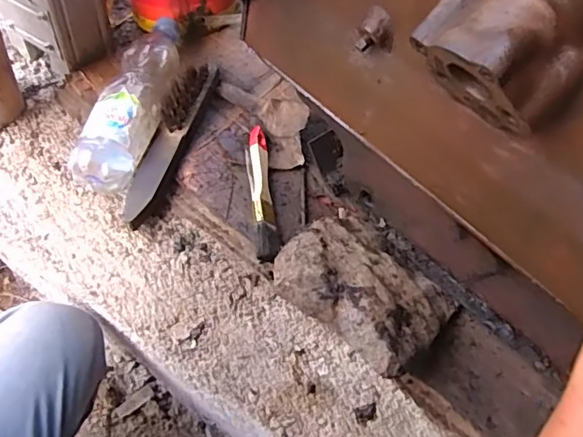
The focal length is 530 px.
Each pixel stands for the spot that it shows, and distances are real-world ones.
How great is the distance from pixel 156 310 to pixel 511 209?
36.1 cm

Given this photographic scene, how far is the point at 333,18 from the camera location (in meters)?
0.415

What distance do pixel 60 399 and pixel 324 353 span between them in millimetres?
294

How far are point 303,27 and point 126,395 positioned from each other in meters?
0.641

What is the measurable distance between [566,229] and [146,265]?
15.38 inches

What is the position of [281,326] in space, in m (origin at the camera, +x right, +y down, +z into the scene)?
(-0.011, 0.107, 0.532)

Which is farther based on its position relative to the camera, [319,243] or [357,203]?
[357,203]

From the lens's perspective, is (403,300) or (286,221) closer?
(403,300)

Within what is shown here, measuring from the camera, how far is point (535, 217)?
14.28 inches

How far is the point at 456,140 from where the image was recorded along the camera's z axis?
38.8 centimetres

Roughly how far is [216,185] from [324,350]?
208 mm

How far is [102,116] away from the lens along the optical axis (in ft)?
1.769

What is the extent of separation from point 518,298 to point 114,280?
39.4 cm

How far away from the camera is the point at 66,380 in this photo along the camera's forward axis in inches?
22.82

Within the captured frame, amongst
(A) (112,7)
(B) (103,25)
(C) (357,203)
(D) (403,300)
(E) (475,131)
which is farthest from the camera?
(A) (112,7)

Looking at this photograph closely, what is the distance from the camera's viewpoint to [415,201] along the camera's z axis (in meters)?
0.487

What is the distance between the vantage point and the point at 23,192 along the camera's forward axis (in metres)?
0.581

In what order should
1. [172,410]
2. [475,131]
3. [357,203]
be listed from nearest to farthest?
[475,131], [357,203], [172,410]

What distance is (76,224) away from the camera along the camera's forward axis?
567mm

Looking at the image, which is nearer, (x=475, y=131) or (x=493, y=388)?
(x=475, y=131)

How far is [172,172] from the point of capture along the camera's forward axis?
1.895ft

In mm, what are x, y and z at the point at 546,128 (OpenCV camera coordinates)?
(155, -55, 328)

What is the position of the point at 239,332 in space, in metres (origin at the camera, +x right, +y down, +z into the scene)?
(-0.054, 0.117, 0.545)
